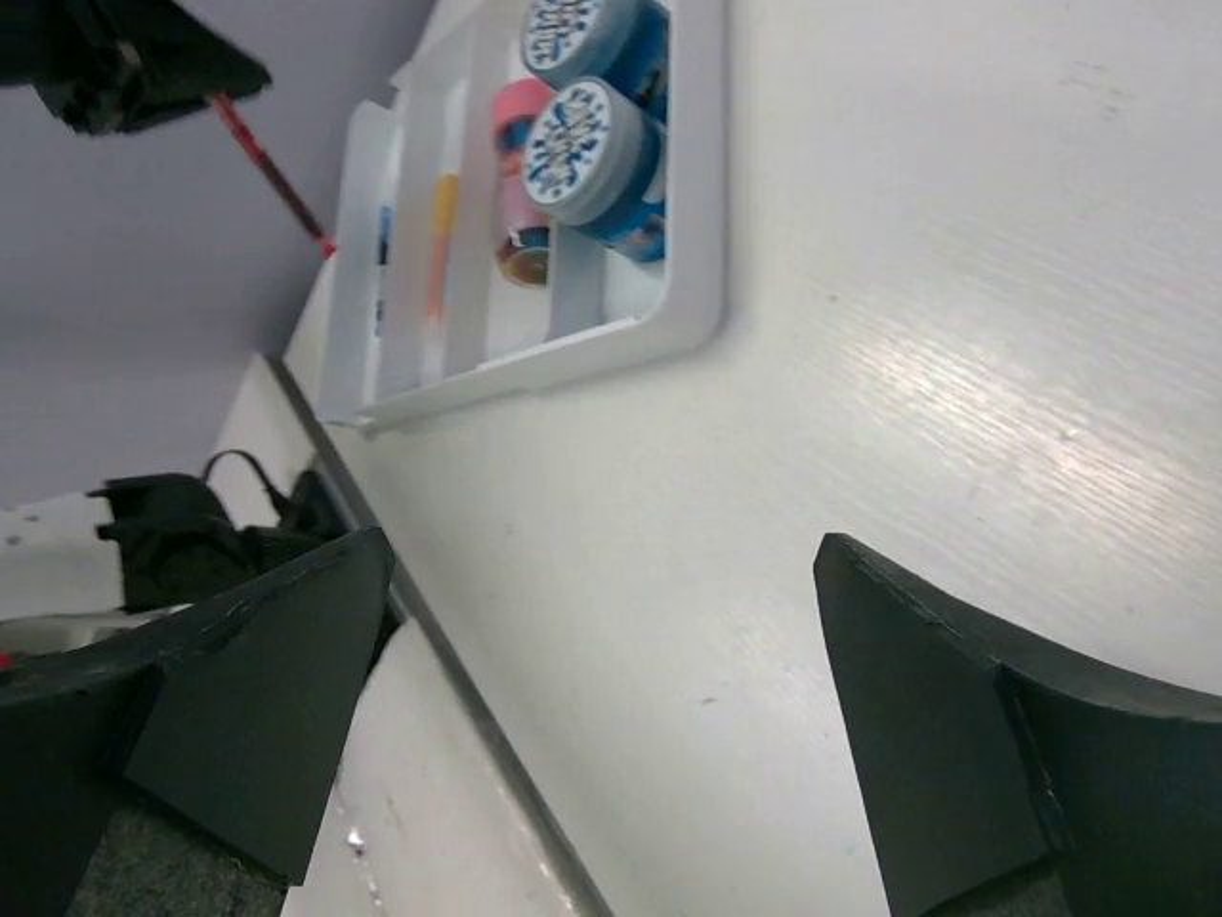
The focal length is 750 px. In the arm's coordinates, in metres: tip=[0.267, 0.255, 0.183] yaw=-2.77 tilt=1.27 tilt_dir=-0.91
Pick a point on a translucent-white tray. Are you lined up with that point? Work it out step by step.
Translucent-white tray: at (506, 325)
Spot straight below the gripper: (923, 606)
Offset right in the image: about -0.237 m
Offset up in the image: about 0.184 m
Image right, in the arm's axes = (cos(yaw), sin(yaw)) = (cos(-2.77), sin(-2.77)) = (-0.932, -0.363)
Image up, in the arm's axes = (-sin(yaw), cos(yaw)) = (0.363, -0.932)
Move = offset right * image right + offset up * image up = -0.237 * (-0.932, -0.363) + 0.184 * (0.363, -0.932) = (0.288, -0.085) m
Goal = tip + move = (0.267, 0.255) + (0.288, -0.085) = (0.555, 0.170) m
Distance to move = sqrt(0.288^2 + (-0.085)^2) = 0.300 m
Lined up (within 0.02 m)? 0.300 >= 0.02, so no
